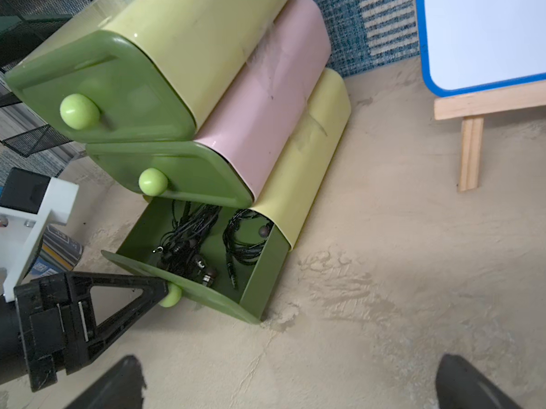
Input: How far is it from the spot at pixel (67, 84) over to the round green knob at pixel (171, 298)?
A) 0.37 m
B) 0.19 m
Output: B)
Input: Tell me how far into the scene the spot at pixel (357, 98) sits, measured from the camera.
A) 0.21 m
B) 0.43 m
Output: B)
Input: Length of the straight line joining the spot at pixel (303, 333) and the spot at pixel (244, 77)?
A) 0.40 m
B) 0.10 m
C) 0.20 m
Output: C)
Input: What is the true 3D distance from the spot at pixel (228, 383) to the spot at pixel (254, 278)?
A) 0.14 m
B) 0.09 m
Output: B)
